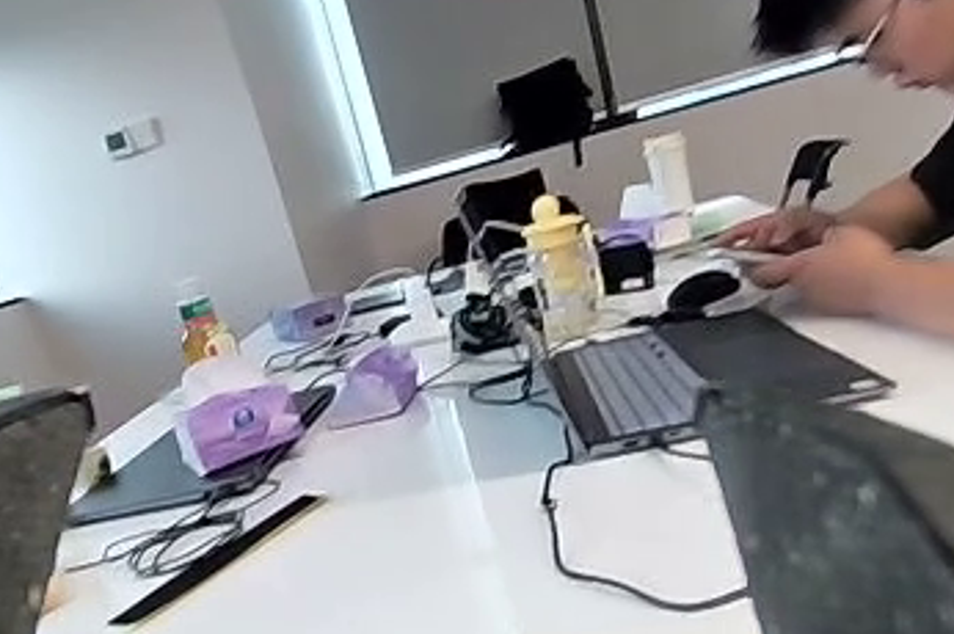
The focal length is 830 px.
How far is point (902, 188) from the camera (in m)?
1.05
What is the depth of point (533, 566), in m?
0.54
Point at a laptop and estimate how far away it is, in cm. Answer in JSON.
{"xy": [624, 387], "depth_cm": 81.2}
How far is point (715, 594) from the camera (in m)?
0.46
